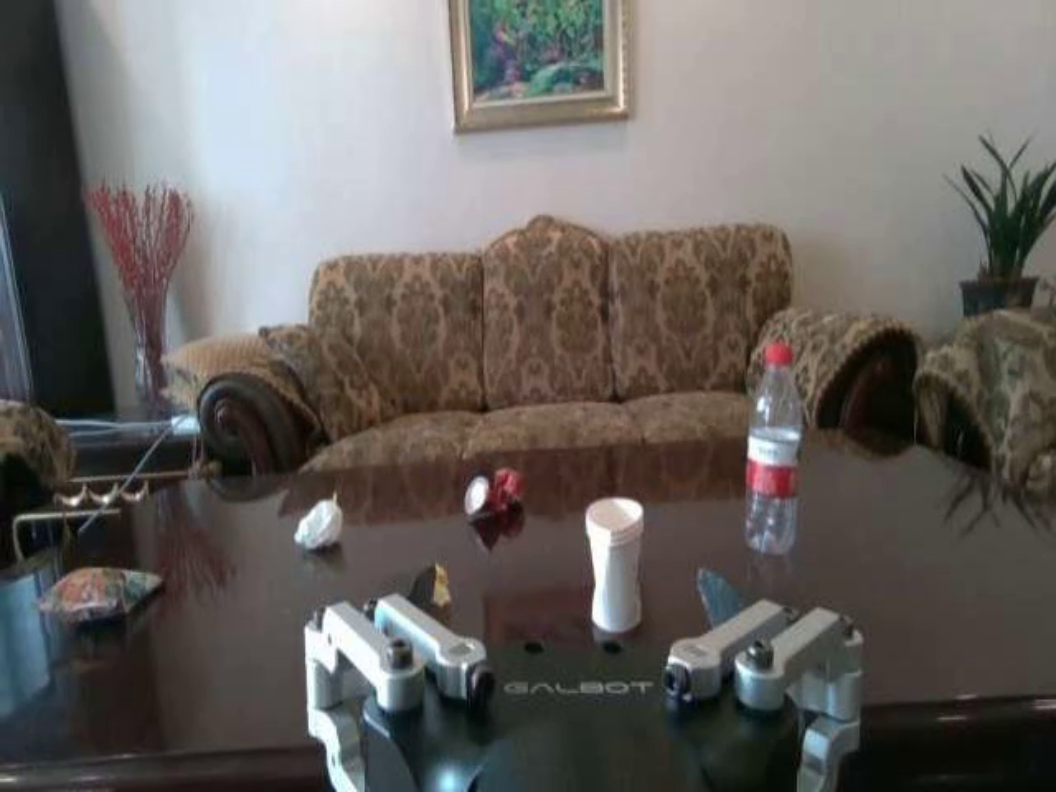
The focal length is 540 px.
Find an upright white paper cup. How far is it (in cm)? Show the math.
Location: (614, 565)
Opposite edges: (591, 565), (639, 565)
Size in pixels = 639 − 591 = 48 px
Real size ≈ 4.9 cm
Depth = focal length × real size ÷ size in pixels = 540 × 4.9 ÷ 48 = 55.1 cm
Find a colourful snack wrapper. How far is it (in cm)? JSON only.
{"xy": [99, 591], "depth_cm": 66.0}
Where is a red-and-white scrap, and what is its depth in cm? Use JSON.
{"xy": [492, 490], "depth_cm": 89.7}
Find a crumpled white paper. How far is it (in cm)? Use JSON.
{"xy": [317, 525], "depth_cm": 81.1}
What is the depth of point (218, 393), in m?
1.678
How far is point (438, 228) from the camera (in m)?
2.496
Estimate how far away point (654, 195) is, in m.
2.454
